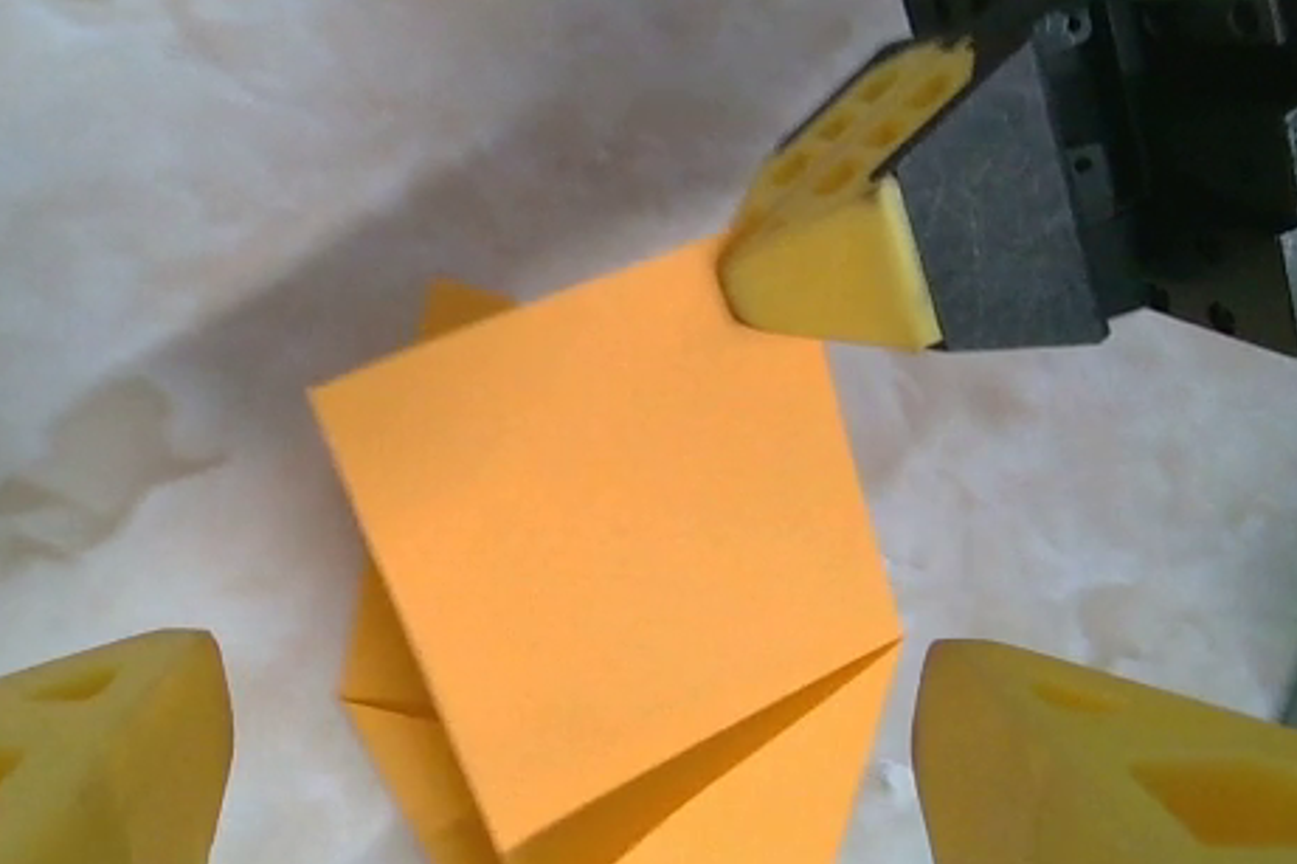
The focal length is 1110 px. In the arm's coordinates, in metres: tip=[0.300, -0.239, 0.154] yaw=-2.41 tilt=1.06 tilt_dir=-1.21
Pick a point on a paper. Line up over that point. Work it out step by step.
Paper: pixel (614, 533)
Spot straight below the gripper: (153, 786)
Error right in the image: about 0.062 m
Error up in the image: about 0.044 m
Image right, in the arm's axes = (cos(yaw), sin(yaw)) = (cos(-2.41), sin(-2.41)) = (-0.744, -0.668)
Image up, in the arm's axes = (-sin(yaw), cos(yaw)) = (0.668, -0.744)
Move = error right * image right + error up * image up = 0.062 * (-0.744, -0.668) + 0.044 * (0.668, -0.744) = (-0.017, -0.074) m
Target = tip + move = (0.300, -0.239) + (-0.017, -0.074) = (0.283, -0.313) m
Length of the move = sqrt((-0.017)^2 + (-0.074)^2) = 0.076 m
Lined up before the move (within 0.02 m)? 0.076 >= 0.02, so no
